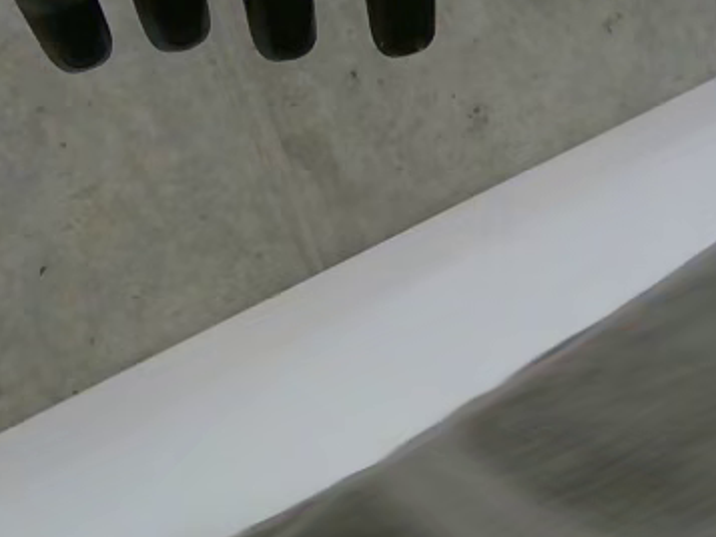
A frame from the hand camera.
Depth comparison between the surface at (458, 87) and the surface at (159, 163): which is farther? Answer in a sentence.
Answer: Between the surface at (458, 87) and the surface at (159, 163), the one lying at greater depth is the surface at (458, 87).
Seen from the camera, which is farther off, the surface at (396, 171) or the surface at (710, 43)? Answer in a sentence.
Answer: In terms of distance to the camera, between the surface at (396, 171) and the surface at (710, 43) the larger belongs to the surface at (710, 43).
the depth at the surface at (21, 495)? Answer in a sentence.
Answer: Relative to the camera, the surface at (21, 495) sits at a depth of 18.9 inches.
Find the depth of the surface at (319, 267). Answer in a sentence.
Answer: The distance from the camera to the surface at (319, 267) is 28.3 inches.
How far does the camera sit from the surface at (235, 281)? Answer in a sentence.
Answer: The distance between the lens and the surface at (235, 281) is 27.0 inches.
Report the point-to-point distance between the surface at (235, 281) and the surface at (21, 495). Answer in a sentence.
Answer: From the surface at (235, 281) to the surface at (21, 495) it is 10.2 inches.
